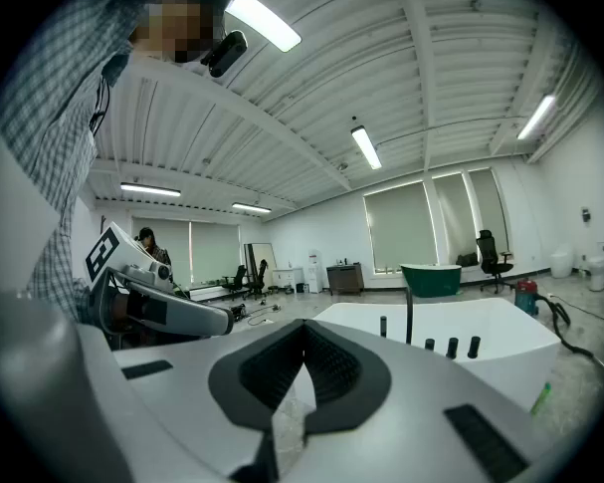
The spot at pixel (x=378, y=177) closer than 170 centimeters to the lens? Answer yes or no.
No

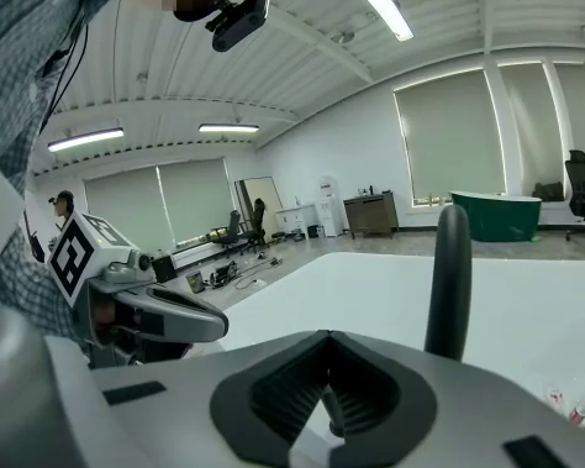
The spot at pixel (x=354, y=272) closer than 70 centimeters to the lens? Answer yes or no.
No

